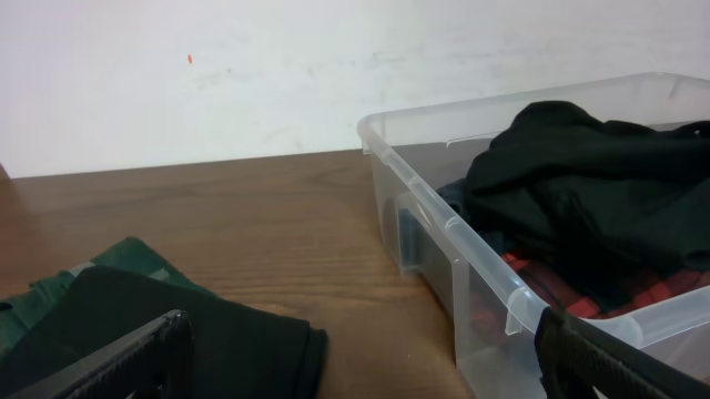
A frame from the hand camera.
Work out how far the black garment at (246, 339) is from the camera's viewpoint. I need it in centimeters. 24.6
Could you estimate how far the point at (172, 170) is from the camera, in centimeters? 59.8
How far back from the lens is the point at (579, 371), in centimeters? 7.7
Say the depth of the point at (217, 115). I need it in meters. 0.574
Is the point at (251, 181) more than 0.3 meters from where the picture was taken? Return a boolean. true
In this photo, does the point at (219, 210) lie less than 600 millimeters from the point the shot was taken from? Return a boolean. true
